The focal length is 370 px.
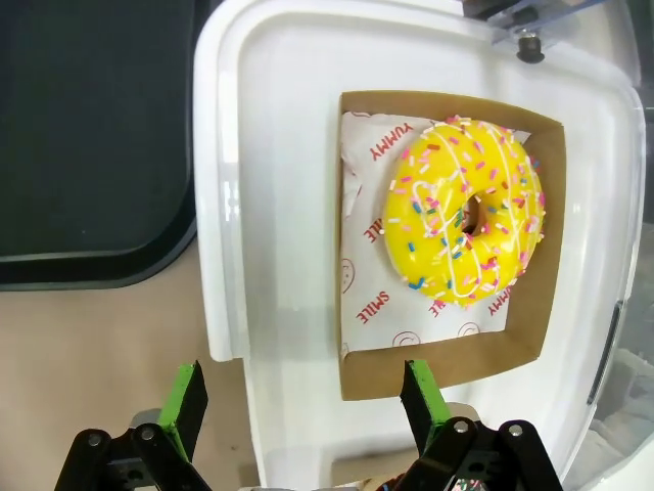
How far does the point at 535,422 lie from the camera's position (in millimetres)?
261

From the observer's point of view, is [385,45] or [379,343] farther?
[379,343]

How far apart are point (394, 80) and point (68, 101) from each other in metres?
0.172

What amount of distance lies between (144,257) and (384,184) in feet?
0.416

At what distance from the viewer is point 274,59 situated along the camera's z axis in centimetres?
15.9

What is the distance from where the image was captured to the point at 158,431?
0.279ft

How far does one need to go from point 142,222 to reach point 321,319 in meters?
0.106

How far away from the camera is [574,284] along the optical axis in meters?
0.235

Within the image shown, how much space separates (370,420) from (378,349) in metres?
0.055

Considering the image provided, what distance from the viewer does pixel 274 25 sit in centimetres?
14.6

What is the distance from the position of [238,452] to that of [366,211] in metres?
0.171

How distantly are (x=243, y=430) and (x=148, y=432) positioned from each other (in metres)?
0.137

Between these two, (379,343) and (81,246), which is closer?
(81,246)

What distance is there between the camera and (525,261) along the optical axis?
0.572ft

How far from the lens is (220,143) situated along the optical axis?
149mm

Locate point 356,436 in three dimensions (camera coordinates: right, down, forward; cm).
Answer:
(1.9, 11.8, 21.9)

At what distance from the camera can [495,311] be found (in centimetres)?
21.5

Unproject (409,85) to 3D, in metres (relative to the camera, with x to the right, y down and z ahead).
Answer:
(0.043, -0.088, 0.177)

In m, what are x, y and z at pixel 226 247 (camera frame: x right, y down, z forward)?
(-0.045, -0.003, 0.159)

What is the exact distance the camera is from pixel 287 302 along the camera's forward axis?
189 millimetres

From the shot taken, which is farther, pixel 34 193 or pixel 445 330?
pixel 445 330
